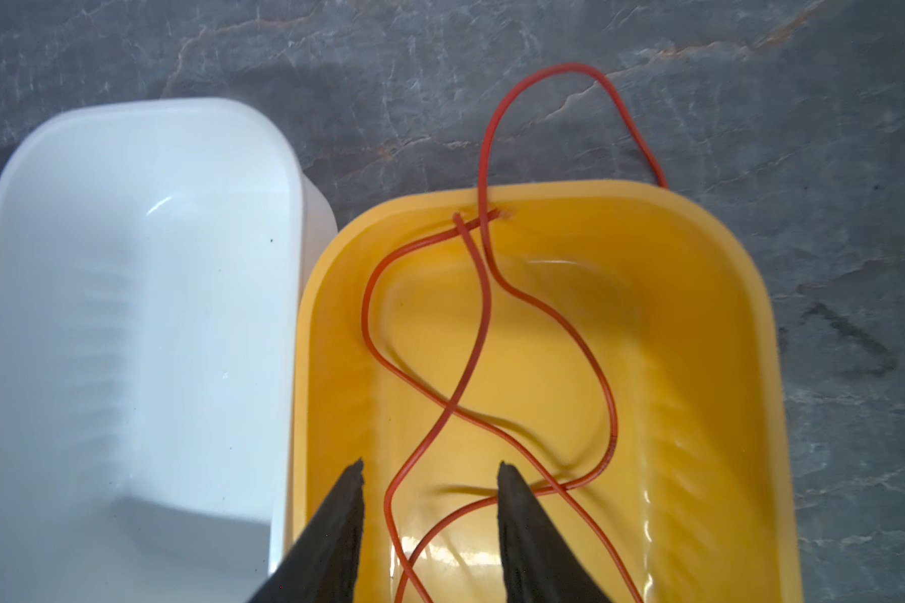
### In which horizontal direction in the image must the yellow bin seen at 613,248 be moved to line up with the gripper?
Left.

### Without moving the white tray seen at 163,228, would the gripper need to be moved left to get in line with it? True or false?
True.

